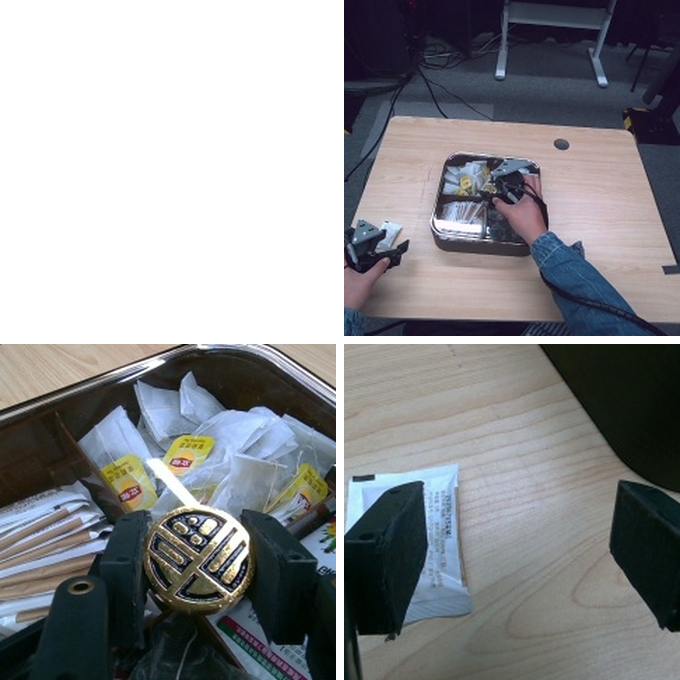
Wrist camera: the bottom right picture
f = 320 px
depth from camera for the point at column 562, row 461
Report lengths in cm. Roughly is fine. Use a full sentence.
Measured from the camera, the point at column 562, row 461 is 16cm away.

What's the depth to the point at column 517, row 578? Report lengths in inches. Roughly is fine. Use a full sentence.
Relative to the camera, the point at column 517, row 578 sits at a depth of 5in.

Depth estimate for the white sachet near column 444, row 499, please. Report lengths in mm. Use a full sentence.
The distance from the camera to the white sachet near column 444, row 499 is 139mm.

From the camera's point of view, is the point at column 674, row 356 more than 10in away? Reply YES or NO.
NO.

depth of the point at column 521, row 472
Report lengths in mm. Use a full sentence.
Relative to the camera, the point at column 521, row 472 sits at a depth of 158mm.

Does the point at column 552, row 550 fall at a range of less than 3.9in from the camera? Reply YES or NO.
NO.

